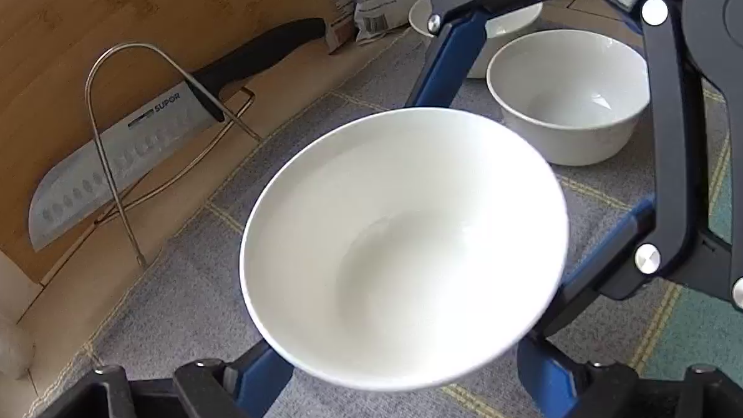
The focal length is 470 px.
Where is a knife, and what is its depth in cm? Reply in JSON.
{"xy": [150, 133], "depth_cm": 30.7}
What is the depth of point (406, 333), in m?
0.157
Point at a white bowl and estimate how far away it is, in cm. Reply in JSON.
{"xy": [403, 249], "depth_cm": 17.9}
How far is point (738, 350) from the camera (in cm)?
19.2
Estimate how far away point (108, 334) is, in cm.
28.9
